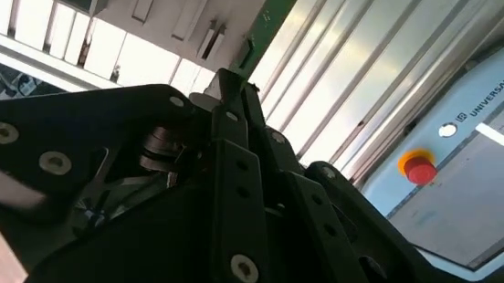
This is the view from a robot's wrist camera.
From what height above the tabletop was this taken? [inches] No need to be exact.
14
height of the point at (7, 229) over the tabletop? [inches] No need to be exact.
13
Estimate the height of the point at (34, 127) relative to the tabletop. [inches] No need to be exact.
12
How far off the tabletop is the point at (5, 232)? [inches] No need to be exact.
13
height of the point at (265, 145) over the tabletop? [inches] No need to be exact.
10
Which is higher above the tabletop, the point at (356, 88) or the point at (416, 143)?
point at (416, 143)
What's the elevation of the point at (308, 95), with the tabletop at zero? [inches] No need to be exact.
0
